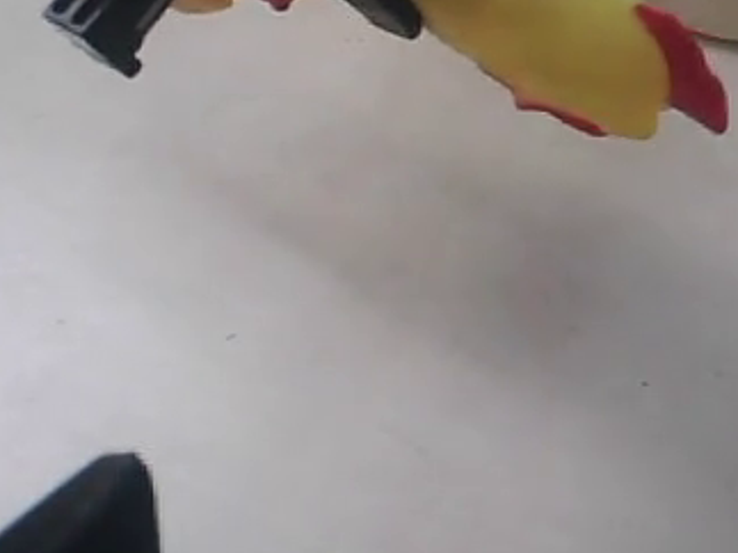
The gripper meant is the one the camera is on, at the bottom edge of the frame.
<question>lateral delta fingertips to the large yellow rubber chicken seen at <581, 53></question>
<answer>In the left-right direction, the large yellow rubber chicken seen at <581, 53> is displaced from the claw by 3.1 cm right.</answer>
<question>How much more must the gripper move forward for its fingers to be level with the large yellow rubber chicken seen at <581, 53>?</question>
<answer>Counting only the direction the gripper points, the large yellow rubber chicken seen at <581, 53> is ahead of the jaw tips by 20.1 cm.</answer>
